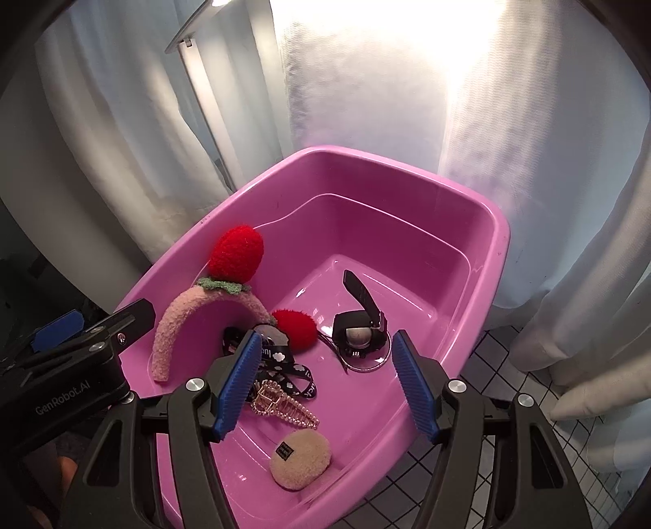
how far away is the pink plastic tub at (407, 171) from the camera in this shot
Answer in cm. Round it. around 23 cm
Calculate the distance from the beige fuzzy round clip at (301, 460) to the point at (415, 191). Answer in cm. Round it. around 30 cm
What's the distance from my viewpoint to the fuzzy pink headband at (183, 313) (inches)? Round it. around 9 in
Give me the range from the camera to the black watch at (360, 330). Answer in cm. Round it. around 29 cm
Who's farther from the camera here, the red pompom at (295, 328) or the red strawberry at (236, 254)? the red pompom
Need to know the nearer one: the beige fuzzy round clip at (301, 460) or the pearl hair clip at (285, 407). the beige fuzzy round clip
